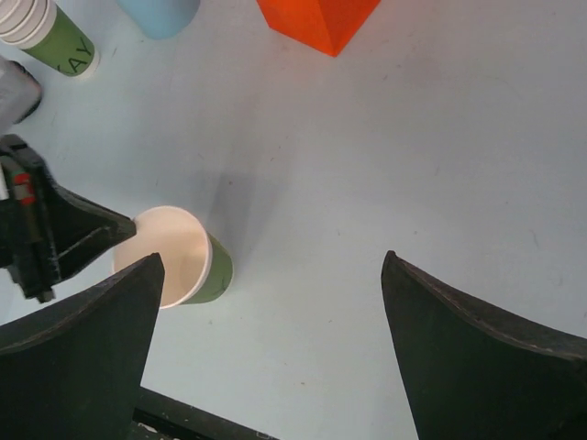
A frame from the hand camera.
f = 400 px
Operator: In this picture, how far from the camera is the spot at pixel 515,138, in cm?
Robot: 39.5 cm
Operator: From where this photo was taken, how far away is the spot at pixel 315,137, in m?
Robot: 0.457 m
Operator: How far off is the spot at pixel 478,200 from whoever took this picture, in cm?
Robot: 38.9 cm
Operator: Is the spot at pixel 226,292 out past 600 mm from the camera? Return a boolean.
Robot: false
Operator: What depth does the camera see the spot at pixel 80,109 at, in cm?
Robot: 58.2 cm
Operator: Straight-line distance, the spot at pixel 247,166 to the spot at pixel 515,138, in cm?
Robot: 28.4 cm
